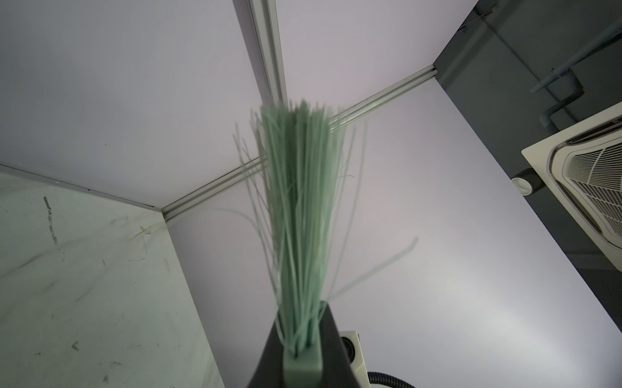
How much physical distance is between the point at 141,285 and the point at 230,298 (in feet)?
0.83

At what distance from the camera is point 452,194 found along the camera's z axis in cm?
67.2

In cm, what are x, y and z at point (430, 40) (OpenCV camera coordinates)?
(34.4, -38.9, 60.2)

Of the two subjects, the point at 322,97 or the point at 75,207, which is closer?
the point at 75,207

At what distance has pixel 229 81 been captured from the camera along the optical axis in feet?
1.25

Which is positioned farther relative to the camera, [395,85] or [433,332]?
[395,85]

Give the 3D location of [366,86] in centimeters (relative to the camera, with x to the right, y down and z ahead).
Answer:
(17.8, -28.6, 64.0)

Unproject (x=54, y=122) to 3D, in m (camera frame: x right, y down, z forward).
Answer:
(-0.331, -0.085, 0.288)

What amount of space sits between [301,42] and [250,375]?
0.73 meters

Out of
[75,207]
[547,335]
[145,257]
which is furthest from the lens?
[547,335]

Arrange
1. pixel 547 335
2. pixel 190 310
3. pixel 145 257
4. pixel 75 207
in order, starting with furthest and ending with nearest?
pixel 547 335, pixel 190 310, pixel 145 257, pixel 75 207

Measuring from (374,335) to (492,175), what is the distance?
1.902 ft

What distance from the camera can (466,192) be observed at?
0.67 m

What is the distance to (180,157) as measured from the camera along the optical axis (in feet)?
1.58

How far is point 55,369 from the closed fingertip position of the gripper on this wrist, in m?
0.34

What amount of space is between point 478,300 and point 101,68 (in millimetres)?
912

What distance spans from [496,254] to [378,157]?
42.6 centimetres

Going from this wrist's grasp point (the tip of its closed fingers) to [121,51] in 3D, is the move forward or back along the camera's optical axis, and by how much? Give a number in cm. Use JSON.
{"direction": "forward", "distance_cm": 16.8}

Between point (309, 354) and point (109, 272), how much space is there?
44.1 cm

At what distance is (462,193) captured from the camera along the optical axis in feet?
2.21

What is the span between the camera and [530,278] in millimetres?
620

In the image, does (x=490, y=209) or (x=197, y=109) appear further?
(x=490, y=209)

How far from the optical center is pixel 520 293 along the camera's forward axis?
2.010 feet

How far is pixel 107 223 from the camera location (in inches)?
15.68

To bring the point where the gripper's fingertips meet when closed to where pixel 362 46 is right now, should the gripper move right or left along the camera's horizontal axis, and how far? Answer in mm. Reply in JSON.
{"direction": "right", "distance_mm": 126}

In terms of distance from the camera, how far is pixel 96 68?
0.26 m

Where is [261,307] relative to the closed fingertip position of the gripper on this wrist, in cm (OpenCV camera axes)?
(-12.0, 25.0, 51.1)
